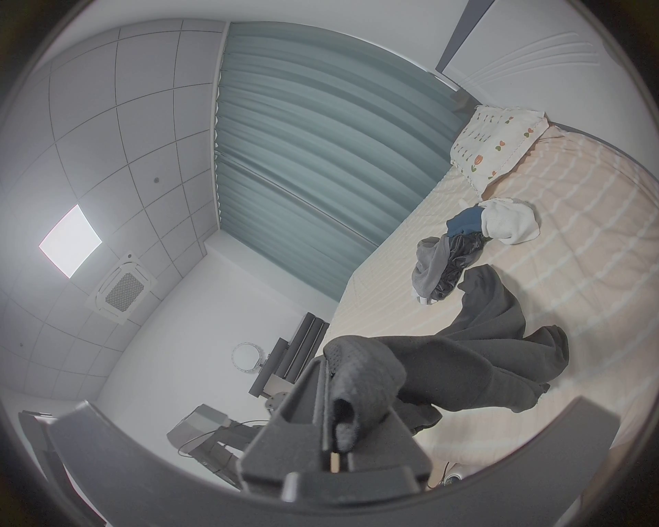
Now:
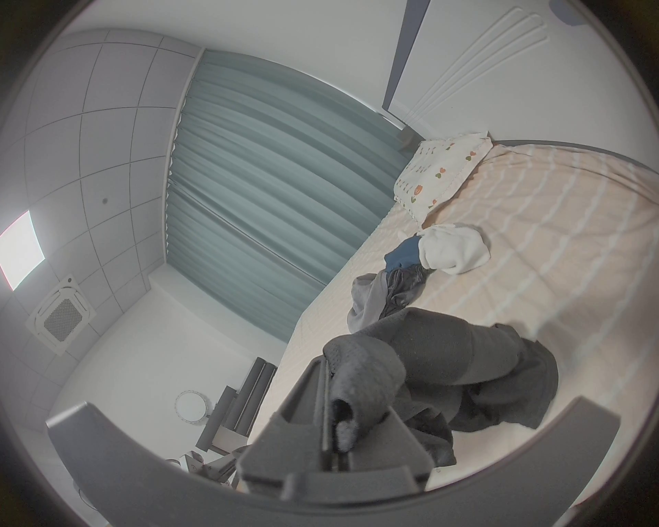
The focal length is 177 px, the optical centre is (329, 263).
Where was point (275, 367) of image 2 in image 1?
[324, 322]
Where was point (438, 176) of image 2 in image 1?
[498, 149]
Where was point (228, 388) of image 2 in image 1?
[280, 340]
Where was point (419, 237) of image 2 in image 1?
[481, 208]
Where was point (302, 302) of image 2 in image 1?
[352, 262]
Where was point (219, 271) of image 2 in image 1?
[272, 233]
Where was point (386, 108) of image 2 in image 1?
[440, 71]
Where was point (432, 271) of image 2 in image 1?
[490, 239]
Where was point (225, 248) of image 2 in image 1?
[278, 212]
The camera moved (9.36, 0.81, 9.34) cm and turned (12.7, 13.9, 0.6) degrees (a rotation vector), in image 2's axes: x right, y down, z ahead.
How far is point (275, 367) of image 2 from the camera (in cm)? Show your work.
Match in image 1: (324, 322)
Lens distortion: too large to triangulate
Depth: about 260.6 cm
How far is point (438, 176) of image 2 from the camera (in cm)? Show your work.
Match in image 1: (498, 149)
Lens distortion: too large to triangulate
Depth: about 55.2 cm
